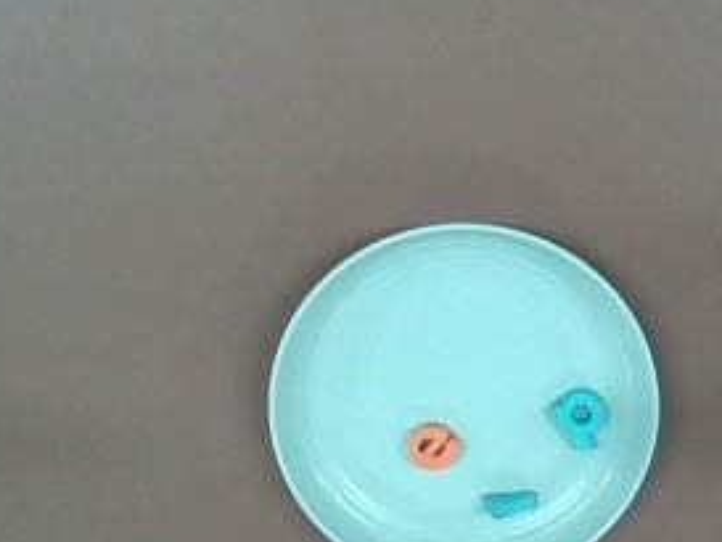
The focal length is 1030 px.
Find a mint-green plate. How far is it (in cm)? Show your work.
Position in the image: (461, 326)
Opposite edges: (271, 407), (657, 407)
Apparent size = 657 - 271 = 386 px
Physical size ≈ 19.7 cm
Distance = focal length · physical size / apparent size = 1030 · 19.7 / 386 = 52.6 cm
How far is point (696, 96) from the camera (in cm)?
49.8
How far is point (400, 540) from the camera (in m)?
0.558
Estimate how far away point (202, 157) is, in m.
0.506
